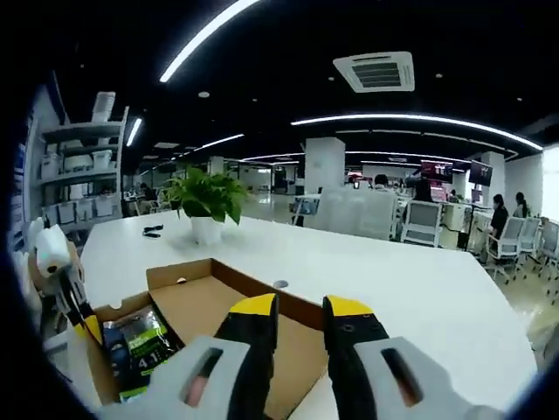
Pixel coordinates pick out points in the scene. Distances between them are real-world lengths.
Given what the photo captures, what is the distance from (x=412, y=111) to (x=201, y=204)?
12.852 ft

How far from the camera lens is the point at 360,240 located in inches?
34.64

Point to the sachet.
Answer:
(141,345)

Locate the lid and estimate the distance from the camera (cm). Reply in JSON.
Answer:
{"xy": [287, 345], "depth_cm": 18.9}

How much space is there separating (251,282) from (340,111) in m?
3.932

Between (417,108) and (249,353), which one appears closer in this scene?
(249,353)

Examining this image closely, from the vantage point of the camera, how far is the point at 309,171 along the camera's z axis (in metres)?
5.741

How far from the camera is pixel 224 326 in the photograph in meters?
0.065

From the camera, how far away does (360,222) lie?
1.010 m

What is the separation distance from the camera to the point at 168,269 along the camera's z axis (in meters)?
0.270

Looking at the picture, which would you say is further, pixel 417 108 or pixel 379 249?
pixel 417 108

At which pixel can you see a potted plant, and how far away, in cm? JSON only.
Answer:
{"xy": [207, 203], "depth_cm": 67.7}

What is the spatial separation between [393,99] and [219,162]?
476.7 centimetres

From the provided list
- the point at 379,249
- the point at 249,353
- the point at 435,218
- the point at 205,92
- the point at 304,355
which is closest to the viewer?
the point at 249,353

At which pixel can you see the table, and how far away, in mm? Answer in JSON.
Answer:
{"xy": [394, 279], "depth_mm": 477}

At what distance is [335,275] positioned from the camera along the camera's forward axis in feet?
1.726

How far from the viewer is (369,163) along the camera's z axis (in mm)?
4854

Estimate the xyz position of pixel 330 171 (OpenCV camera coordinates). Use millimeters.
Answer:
(1103, -1331, 5596)

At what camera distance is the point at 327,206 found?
3.713 ft

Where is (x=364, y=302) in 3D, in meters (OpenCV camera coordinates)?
(0.166, 0.212, 0.382)

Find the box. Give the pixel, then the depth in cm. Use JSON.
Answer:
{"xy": [201, 306], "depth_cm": 23.7}

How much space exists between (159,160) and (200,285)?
5.971 m
